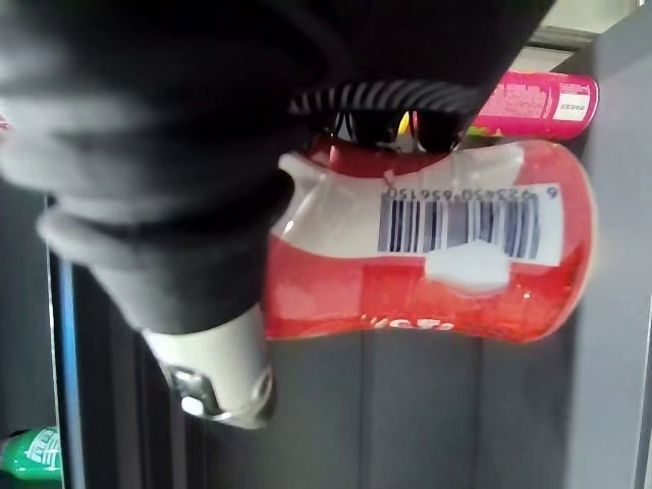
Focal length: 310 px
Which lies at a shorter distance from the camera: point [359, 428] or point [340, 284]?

Point [340, 284]

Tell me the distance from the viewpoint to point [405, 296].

Approximately 84 millimeters

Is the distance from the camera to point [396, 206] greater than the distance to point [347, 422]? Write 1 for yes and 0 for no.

0

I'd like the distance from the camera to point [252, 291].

Approximately 68 millimeters

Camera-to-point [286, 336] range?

Approximately 88 millimeters

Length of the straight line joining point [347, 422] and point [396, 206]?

Approximately 494 millimeters

